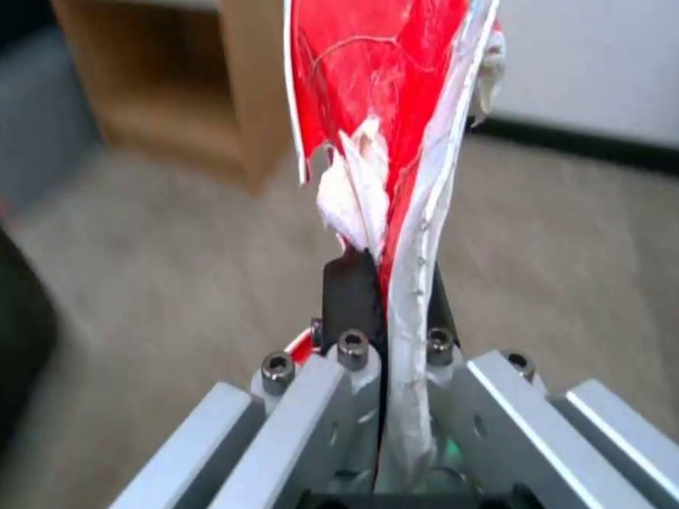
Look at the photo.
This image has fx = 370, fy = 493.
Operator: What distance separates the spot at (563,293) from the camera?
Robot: I'd say 0.578 m.
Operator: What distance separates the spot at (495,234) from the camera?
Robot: I'd say 0.657 m.
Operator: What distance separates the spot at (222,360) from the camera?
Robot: I'd say 0.512 m.
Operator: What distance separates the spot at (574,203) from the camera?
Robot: I'd say 0.706 m.
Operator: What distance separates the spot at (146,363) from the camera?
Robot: I'd say 0.509 m.
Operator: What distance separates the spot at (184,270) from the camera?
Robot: I'd say 0.608 m.
